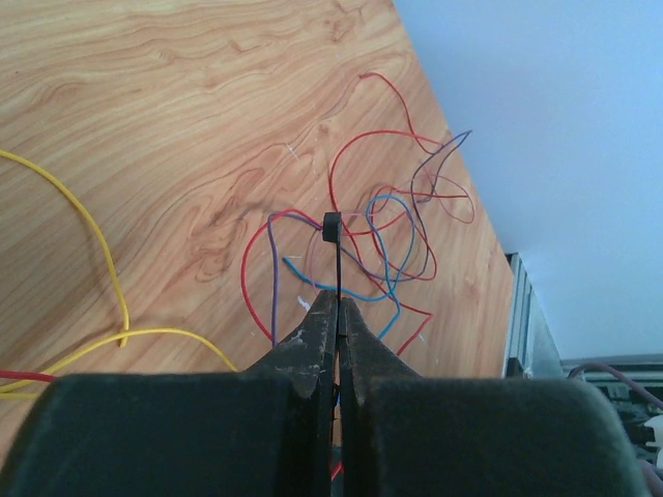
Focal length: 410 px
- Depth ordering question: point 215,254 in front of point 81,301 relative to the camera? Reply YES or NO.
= NO
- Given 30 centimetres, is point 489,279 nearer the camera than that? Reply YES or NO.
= NO
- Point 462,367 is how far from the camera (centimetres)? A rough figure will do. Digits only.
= 41
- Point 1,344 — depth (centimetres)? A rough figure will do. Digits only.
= 13
